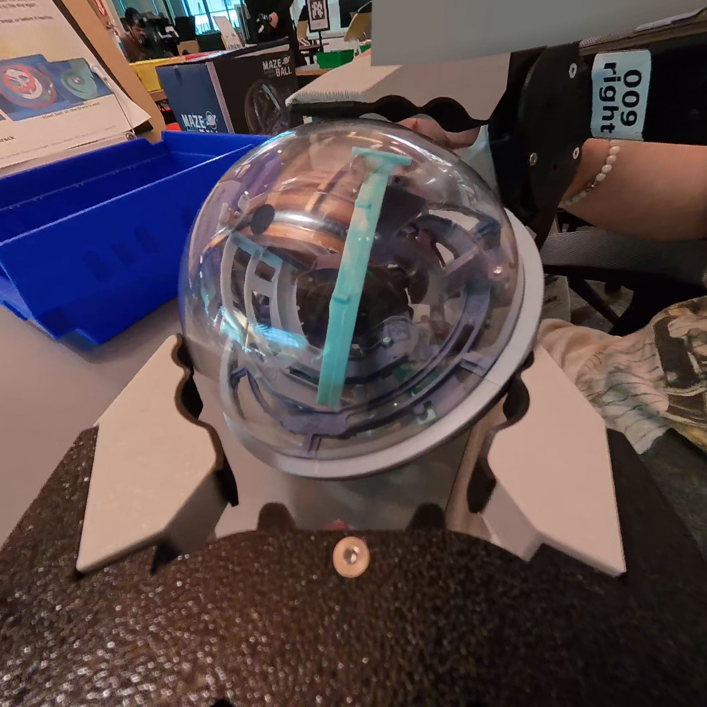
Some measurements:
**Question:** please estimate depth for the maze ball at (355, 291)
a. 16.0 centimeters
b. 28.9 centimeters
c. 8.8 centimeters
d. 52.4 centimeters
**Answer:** c

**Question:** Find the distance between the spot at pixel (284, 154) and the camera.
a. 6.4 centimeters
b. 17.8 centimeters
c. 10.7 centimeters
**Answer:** c

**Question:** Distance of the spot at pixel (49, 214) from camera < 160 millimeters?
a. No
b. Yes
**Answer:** a

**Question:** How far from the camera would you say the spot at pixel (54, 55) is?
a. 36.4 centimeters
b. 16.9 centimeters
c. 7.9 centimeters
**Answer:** a

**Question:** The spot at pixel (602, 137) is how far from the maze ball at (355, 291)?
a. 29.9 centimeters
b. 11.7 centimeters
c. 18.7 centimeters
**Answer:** c

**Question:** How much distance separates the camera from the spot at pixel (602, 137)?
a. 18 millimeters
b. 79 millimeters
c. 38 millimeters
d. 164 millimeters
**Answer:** d

